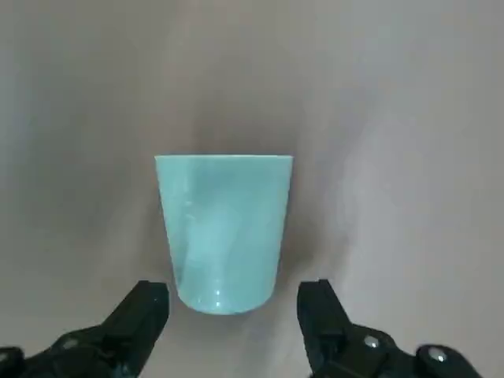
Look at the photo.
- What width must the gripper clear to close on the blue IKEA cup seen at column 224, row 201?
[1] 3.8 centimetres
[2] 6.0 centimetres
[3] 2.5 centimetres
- 2
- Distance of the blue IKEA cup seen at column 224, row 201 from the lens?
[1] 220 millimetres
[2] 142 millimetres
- 2
